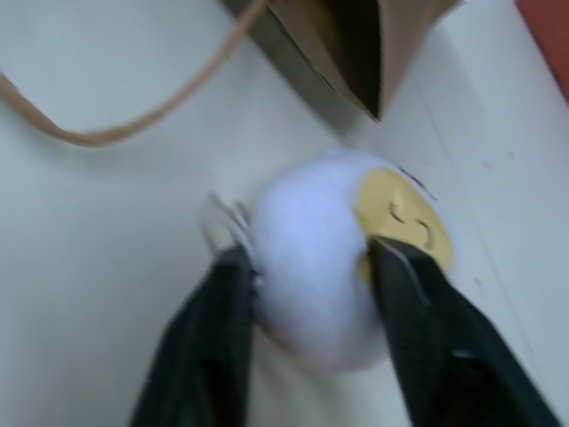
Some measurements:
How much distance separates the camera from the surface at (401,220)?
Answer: 0.106 metres.
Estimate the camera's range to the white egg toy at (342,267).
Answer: 0.090 metres.
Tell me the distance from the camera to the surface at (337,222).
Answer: 0.094 metres.
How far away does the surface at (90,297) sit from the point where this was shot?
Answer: 0.092 metres.
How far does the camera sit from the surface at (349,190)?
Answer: 0.102 metres.
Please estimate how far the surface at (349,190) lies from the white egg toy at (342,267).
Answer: 0.024 metres.
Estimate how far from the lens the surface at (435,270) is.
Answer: 0.074 metres.
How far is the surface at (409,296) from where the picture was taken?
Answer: 0.072 metres.
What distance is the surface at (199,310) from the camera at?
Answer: 0.069 metres.
